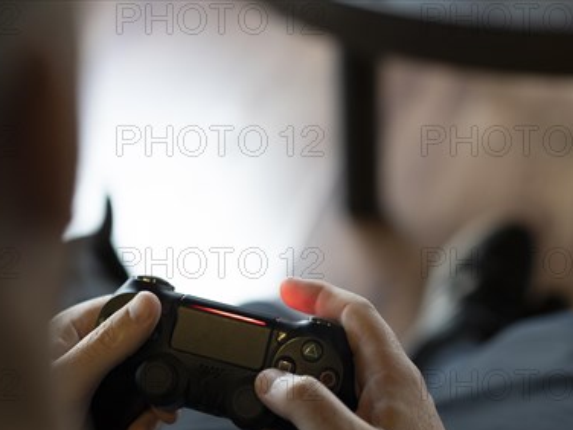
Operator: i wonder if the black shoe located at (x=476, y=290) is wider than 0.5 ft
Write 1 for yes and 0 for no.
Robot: 0
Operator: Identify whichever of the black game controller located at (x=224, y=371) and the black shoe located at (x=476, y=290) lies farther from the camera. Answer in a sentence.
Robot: I'd go with the black shoe.
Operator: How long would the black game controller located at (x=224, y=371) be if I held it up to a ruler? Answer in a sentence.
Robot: It's 0.5 ft long.
